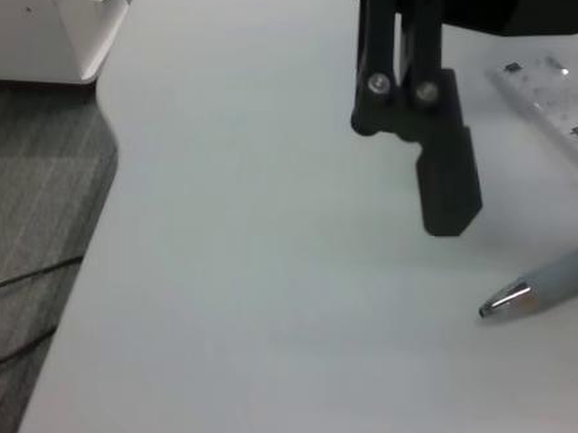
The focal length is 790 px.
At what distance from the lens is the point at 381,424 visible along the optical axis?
225 millimetres

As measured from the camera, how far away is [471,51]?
334mm

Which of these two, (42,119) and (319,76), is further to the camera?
(42,119)

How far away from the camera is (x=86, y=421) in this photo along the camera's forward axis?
240mm

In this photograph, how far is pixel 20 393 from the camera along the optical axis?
1211 millimetres

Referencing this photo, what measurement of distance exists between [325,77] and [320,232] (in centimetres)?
8.7

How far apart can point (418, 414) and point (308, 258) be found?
0.223 ft

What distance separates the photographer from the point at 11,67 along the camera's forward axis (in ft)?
5.140

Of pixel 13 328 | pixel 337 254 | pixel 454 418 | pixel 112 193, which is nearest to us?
pixel 454 418

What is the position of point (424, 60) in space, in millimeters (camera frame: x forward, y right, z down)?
(179, 31, -35)

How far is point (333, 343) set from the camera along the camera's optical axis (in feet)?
0.805

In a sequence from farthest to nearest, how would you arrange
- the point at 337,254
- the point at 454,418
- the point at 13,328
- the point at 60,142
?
1. the point at 60,142
2. the point at 13,328
3. the point at 337,254
4. the point at 454,418

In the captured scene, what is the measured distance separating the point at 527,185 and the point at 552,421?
0.092 metres

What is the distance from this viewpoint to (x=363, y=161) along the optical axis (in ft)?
0.978

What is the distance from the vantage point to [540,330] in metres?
0.239

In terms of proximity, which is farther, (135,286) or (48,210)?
(48,210)

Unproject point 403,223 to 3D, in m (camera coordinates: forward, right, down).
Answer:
(0.275, 0.040, 0.003)

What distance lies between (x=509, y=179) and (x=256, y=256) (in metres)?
0.095

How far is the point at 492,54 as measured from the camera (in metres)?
0.331

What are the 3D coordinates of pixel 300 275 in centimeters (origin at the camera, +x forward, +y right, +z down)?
(26.5, 0.4, 2.0)

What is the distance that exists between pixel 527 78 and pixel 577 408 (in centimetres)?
14.4

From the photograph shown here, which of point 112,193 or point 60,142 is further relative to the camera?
point 60,142

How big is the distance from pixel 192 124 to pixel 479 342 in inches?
5.91
